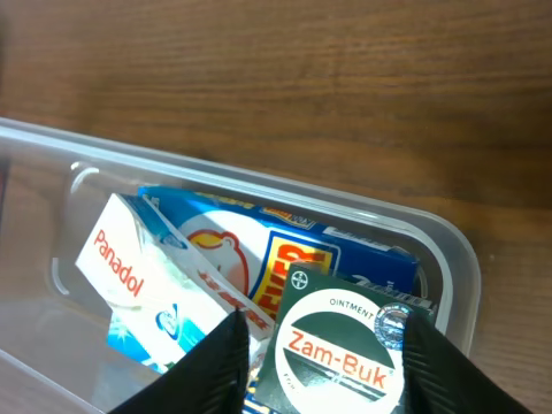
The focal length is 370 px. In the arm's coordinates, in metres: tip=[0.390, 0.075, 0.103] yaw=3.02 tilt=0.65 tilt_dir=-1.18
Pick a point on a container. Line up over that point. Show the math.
Container: pixel (36, 314)
Going straight down, the gripper lands at: (374, 312)
Offset right in the image: about -0.295 m
Offset up in the image: about -0.028 m
Image right, in the arm's axes = (cos(yaw), sin(yaw)) = (cos(3.02), sin(3.02)) = (-0.993, 0.121)
Image up, in the arm's axes = (-sin(yaw), cos(yaw)) = (-0.121, -0.993)
Move = offset right * image right + offset up * image up = -0.295 * (-0.993, 0.121) + (-0.028) * (-0.121, -0.993) = (0.296, -0.008) m
New position = tip + move = (0.390, 0.075) + (0.296, -0.008) = (0.686, 0.067) m
Distance to move = sqrt(0.296^2 + (-0.008)^2) = 0.296 m
Already lined up (within 0.02 m)? 0.296 >= 0.02, so no
